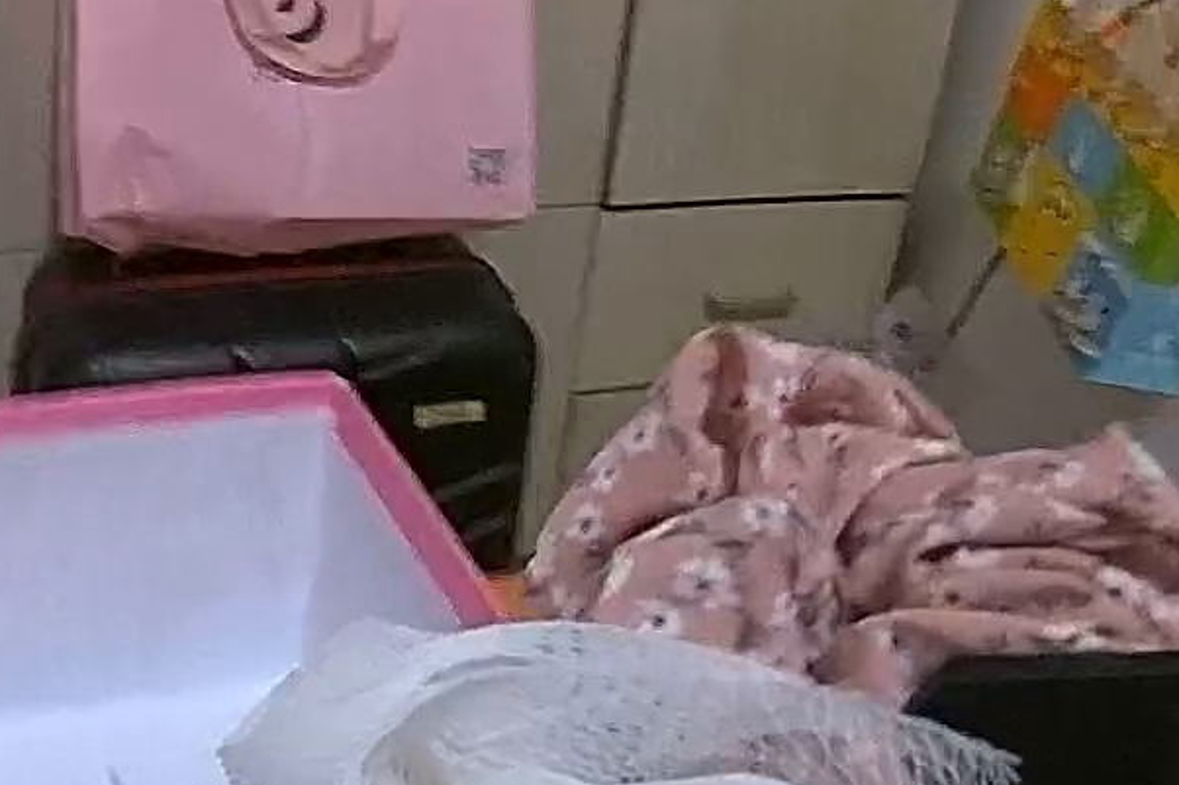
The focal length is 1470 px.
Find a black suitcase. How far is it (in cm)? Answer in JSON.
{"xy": [424, 327], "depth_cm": 98.6}
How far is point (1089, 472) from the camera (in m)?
0.172
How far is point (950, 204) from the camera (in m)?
1.333
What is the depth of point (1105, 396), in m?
1.160
